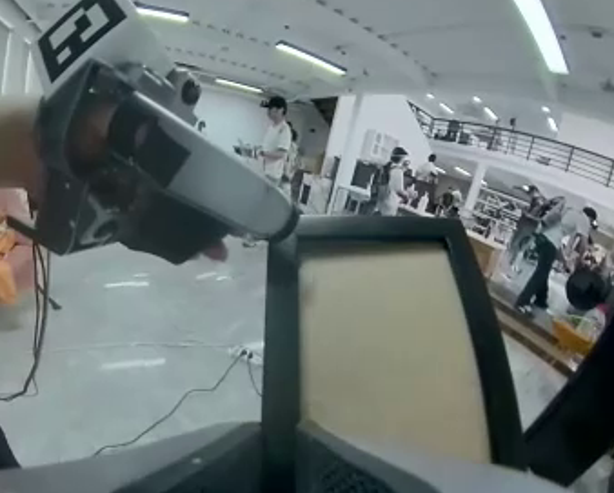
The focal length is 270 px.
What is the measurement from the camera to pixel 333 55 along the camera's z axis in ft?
13.113

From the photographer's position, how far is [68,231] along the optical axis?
0.404ft

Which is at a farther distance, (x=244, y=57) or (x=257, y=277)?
(x=244, y=57)

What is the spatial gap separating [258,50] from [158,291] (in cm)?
450.1

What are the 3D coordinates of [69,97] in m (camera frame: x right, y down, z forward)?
(-0.112, -0.078, 0.099)

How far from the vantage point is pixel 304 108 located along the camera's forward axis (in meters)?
5.729

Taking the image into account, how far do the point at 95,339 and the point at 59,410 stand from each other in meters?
0.487

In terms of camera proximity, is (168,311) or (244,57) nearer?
(168,311)

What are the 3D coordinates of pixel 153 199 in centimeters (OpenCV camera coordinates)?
(-9.4, -3.1, 15.4)

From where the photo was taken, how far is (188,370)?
1.210 metres

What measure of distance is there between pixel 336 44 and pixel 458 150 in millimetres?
4033

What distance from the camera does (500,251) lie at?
10.221ft

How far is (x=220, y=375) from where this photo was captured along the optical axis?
1241 millimetres

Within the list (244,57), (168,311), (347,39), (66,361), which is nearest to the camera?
(66,361)

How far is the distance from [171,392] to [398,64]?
178.63 inches

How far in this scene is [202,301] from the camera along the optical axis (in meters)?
1.832

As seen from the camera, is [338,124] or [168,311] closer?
[168,311]

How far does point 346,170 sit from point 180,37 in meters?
3.836

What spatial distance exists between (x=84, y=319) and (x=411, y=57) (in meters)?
4.744

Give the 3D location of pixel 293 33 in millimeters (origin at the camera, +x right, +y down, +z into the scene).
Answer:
(-133, -3066, 3496)

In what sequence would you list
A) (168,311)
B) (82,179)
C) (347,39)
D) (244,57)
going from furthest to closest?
(244,57) → (347,39) → (168,311) → (82,179)

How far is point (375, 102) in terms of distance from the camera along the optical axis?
5248mm

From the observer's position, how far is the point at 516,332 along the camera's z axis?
8.267 ft
